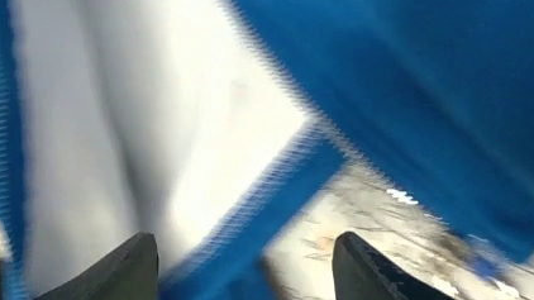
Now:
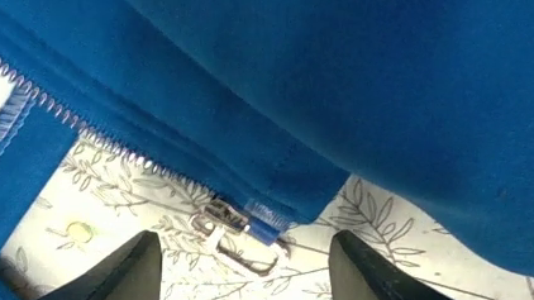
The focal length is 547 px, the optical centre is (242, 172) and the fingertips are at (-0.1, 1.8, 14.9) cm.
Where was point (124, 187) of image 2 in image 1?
[373, 215]
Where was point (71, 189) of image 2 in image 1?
[327, 209]
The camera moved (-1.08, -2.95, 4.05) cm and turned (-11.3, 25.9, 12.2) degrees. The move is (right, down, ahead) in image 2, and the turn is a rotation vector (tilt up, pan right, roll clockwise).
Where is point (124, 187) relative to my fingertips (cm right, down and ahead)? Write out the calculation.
In image 1: (373, 215)
Lens distortion: small
With the camera's turn undone = (373, 215) rotated by (11.3, -25.9, -12.2) degrees = (117, 104)
Shift in y = 104 − 187 = -83 px
Pixels from centre = 104 − 172 = -68 px
Depth = (focal length × move down − pixels from centre × move ahead) ÷ shift = (547 × (-2.95) − (-68) × 4.05) ÷ (-83) = (-1613.65 − (-275.4)) ÷ (-83) = -1338.25 ÷ (-83) = 16.1 cm
Right of the camera = (x − centre x) × depth ÷ focal length = (124 − 242) × 16.1 ÷ 547 = -3.5 cm
Down from the camera = (y − centre y) × depth ÷ focal length = (187 − 172) × 16.1 ÷ 547 = 0.4 cm
From the fingertips = (right, down, depth) − fingertips = (-3.5, 0.4, 16.1) − (-0.1, 1.8, 14.9) = (-3.4, -1.4, 1.2) cm
Would closing now pinch that exact spot? no
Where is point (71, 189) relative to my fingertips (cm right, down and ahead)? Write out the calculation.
In image 1: (327, 209)
Lens distortion: small
With the camera's turn undone = (327, 209) rotated by (11.3, -25.9, -12.2) degrees = (69, 107)
Shift in y = 107 − 189 = -82 px
Pixels from centre = 107 − 172 = -65 px
Depth = (focal length × move down − pixels from centre × move ahead) ÷ shift = (547 × (-2.95) − (-65) × 4.05) ÷ (-82) = (-1613.65 − (-263.25)) ÷ (-82) = -1350.4 ÷ (-82) = 16.5 cm
Right of the camera = (x − centre x) × depth ÷ focal length = (71 − 242) × 16.5 ÷ 547 = -5.2 cm
Down from the camera = (y − centre y) × depth ÷ focal length = (189 − 172) × 16.5 ÷ 547 = 0.5 cm
From the fingertips = (right, down, depth) − fingertips = (-5.2, 0.5, 16.5) − (-0.1, 1.8, 14.9) = (-5.1, -1.3, 1.6) cm
Would closing now pinch that exact spot? no
